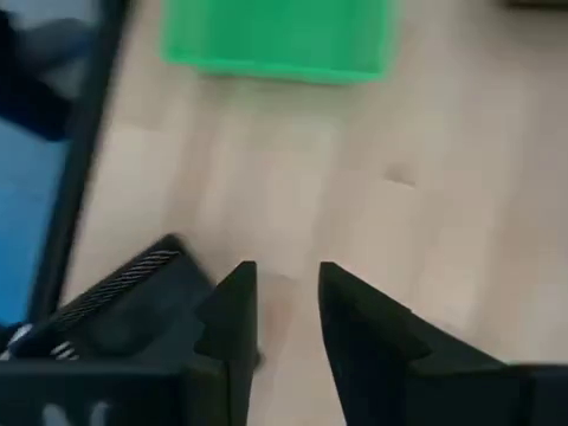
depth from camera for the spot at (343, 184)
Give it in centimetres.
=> Close to 31.3 cm.
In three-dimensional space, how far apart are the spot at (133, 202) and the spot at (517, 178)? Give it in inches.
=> Around 12.2 in.
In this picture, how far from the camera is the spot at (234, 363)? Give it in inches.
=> Its depth is about 2.3 in.
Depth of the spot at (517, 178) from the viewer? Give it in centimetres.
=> That's 31.4 cm.
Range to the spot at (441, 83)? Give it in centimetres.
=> Looks like 31.2 cm.
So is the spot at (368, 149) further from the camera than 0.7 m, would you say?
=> no
